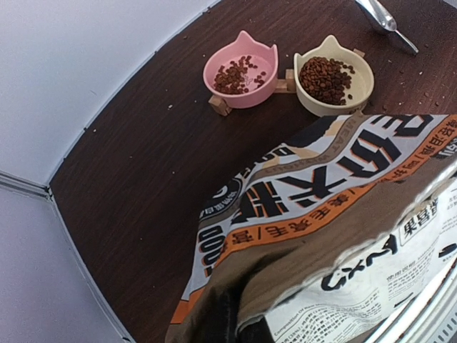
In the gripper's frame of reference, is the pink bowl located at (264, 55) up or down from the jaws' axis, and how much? Move the gripper 5 in up.
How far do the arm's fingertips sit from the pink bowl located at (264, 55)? Around 16 in, I'd say.
